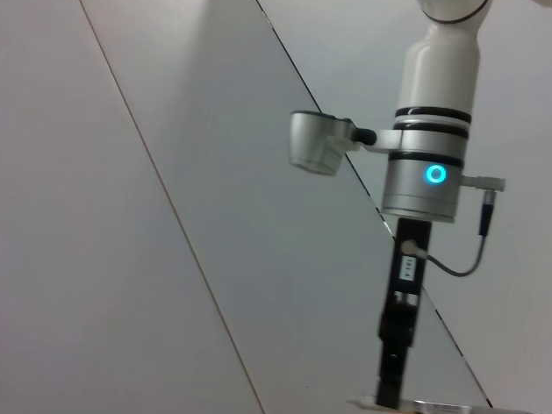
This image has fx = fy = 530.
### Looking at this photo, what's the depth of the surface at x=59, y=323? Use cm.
55.1cm

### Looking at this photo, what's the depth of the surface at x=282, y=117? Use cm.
95.8cm

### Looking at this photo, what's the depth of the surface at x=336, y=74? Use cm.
100.2cm

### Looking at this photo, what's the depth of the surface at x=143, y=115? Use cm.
76.9cm

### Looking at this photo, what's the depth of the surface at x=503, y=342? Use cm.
84.8cm

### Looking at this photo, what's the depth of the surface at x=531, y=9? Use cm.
78.2cm

